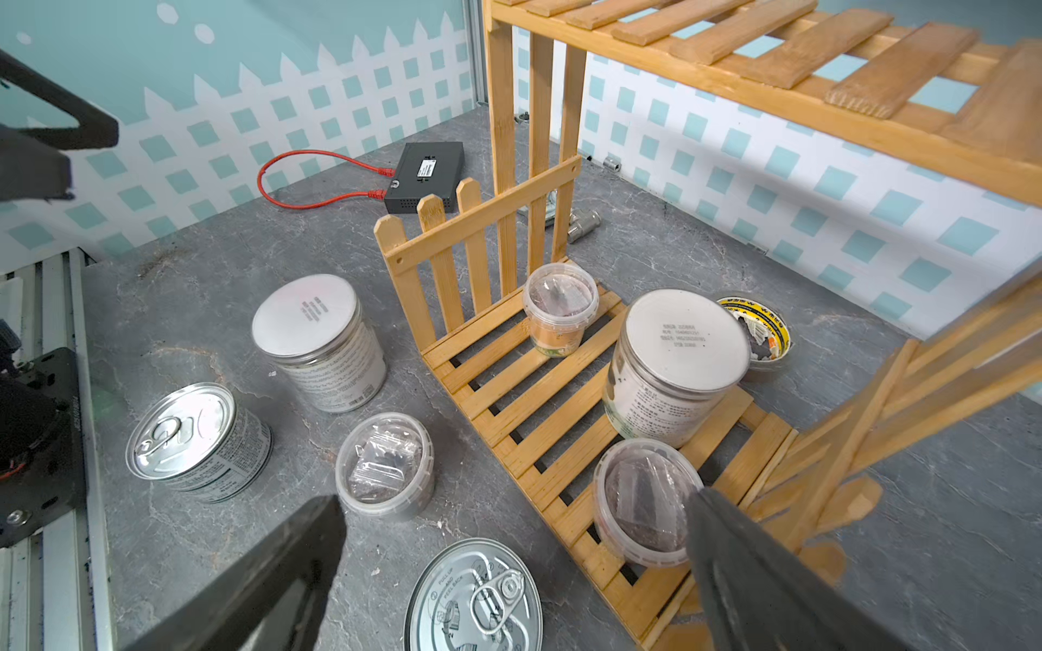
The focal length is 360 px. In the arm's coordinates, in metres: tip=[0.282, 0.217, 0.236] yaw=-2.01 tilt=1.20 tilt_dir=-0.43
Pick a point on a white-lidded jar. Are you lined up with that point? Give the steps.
White-lidded jar: at (677, 361)
Where the gripper would land if lowered vertically: (517, 600)
Error right in the image: about 0.110 m
Error up in the image: about 0.121 m
Image right, in the arm's axes = (cos(yaw), sin(yaw)) = (cos(-2.01), sin(-2.01)) = (-0.425, -0.905)
Image up, in the arm's axes = (-sin(yaw), cos(yaw)) = (0.905, -0.425)
Move = error right * image right + error up * image up = 0.110 * (-0.425, -0.905) + 0.121 * (0.905, -0.425) = (0.063, -0.151) m
Target = tip + move = (0.282, 0.217) + (0.063, -0.151) = (0.345, 0.066) m
Distance to move = sqrt(0.063^2 + (-0.151)^2) = 0.164 m
Lined up (within 0.02 m)? 0.164 >= 0.02, so no
